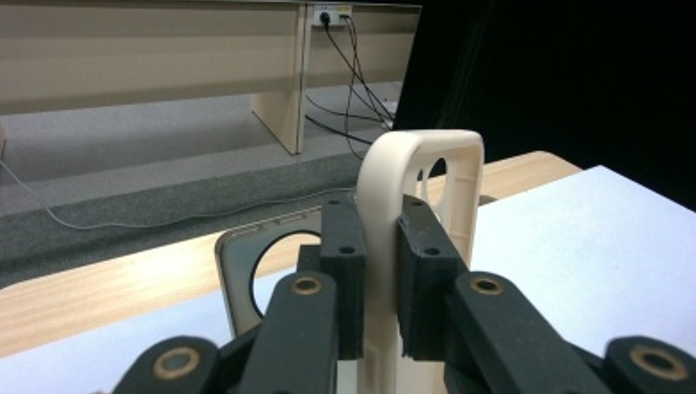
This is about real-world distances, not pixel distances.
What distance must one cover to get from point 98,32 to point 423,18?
109.1cm

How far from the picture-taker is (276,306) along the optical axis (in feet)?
0.212

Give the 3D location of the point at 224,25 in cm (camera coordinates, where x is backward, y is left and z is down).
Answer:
(-139.8, 45.2, -62.7)

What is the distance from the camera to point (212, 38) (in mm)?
1403

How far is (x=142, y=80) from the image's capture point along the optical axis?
1382 mm

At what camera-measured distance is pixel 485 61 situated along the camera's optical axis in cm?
137.5

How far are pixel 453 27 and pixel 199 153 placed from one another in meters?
1.212

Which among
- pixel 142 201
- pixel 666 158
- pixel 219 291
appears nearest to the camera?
pixel 219 291

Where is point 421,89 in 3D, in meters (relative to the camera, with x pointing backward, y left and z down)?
(-1.533, -0.291, -0.425)

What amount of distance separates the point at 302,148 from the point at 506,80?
0.983m

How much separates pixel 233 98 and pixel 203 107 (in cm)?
21.1

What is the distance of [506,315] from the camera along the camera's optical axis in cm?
6.2

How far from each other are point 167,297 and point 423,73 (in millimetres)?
1355

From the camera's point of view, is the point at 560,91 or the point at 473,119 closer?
the point at 560,91

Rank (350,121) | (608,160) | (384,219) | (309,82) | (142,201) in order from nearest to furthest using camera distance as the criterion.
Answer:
(384,219), (608,160), (142,201), (309,82), (350,121)

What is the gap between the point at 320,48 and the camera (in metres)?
1.622

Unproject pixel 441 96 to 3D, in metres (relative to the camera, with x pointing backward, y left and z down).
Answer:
(-1.531, -0.368, -0.396)

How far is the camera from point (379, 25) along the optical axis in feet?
5.431

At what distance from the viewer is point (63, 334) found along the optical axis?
304mm

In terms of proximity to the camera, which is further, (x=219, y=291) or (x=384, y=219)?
(x=219, y=291)

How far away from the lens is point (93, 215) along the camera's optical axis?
53.47 inches

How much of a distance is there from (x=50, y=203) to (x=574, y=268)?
1659 millimetres

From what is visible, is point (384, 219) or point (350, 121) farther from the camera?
point (350, 121)
